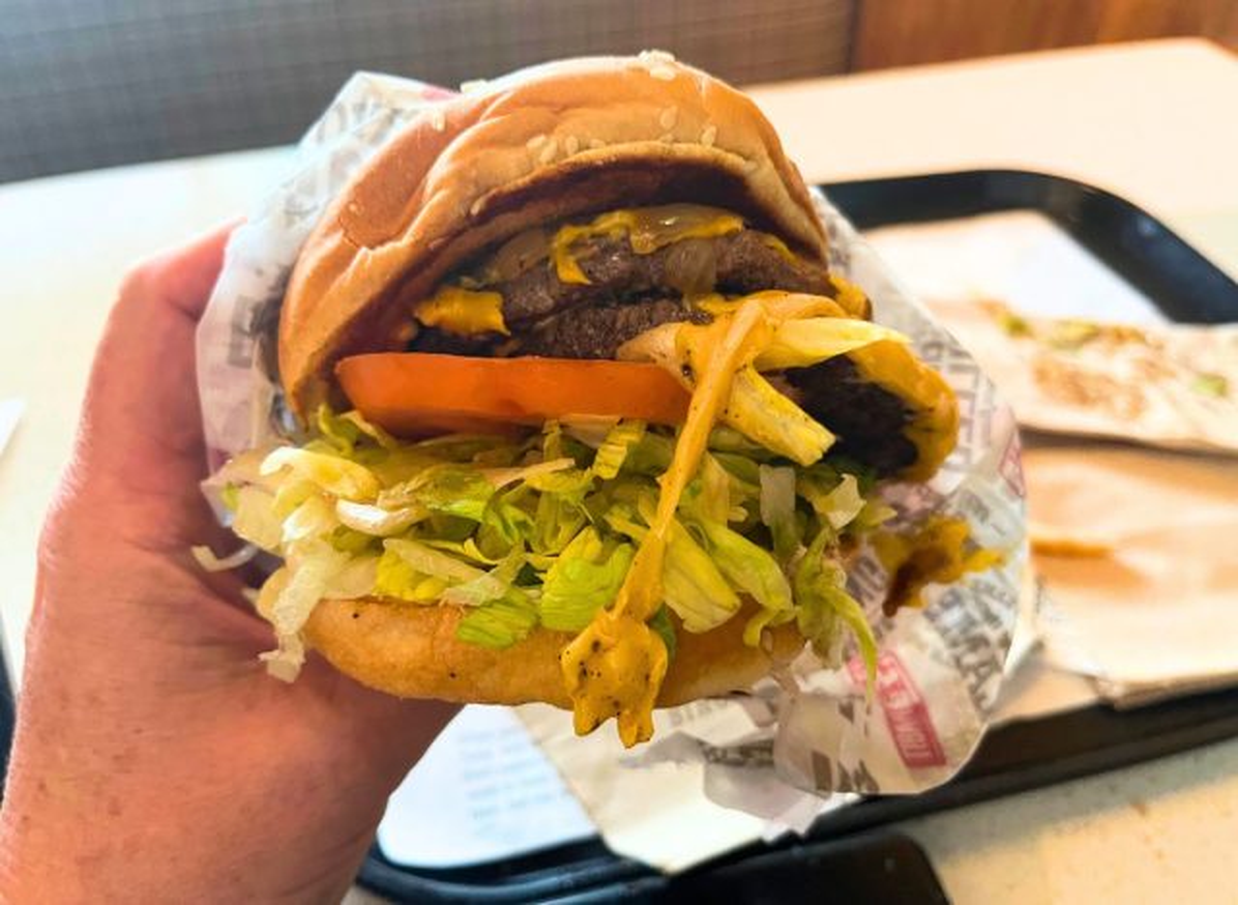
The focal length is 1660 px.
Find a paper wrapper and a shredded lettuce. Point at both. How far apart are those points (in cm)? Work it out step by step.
Paper wrapper: pixel (772, 718), depth ≈ 34.0 cm
Shredded lettuce: pixel (552, 525), depth ≈ 28.7 cm
Difference in the image plane ≈ 6.0 cm
Depth difference = 34.0 - 28.7 = 5.3 cm
Total distance = √(difference in the image plane² + depth difference²) = √(6.0² + 5.3²) = 8.0 cm
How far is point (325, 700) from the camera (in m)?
0.317
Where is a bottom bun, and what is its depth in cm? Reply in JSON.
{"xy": [521, 666], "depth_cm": 28.2}
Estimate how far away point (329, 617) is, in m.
0.291
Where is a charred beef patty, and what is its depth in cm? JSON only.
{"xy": [658, 300], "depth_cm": 29.6}
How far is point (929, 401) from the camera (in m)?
0.297
